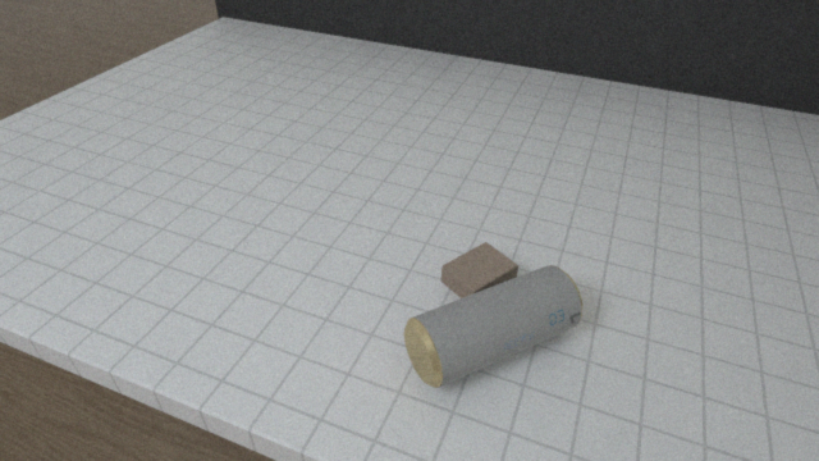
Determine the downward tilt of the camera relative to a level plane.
39 deg
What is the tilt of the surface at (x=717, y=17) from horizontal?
90 deg
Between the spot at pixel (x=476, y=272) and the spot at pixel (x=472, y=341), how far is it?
10 cm
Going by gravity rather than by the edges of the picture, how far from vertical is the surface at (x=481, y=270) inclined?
90 deg
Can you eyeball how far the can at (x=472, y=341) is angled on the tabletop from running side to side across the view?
28 deg
